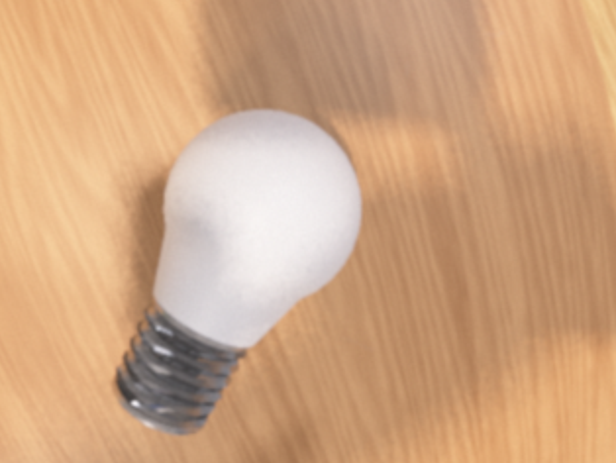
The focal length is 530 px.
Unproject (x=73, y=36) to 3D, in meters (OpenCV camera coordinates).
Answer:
(-0.057, -0.052, 0.121)

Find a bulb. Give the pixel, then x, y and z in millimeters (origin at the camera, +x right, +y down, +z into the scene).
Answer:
[236, 257], at (-13, 5, 97)

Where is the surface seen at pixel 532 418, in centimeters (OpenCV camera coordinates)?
(7.9, 6.0, 16.3)

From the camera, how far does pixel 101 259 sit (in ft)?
0.434

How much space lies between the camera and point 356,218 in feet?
0.353

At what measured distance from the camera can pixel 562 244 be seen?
0.153m

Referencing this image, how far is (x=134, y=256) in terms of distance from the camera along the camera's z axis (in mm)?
134

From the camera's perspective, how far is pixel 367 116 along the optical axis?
0.137 metres

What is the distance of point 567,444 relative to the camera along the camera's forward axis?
169 mm

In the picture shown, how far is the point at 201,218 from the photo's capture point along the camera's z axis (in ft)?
0.318

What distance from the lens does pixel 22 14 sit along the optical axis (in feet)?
0.386
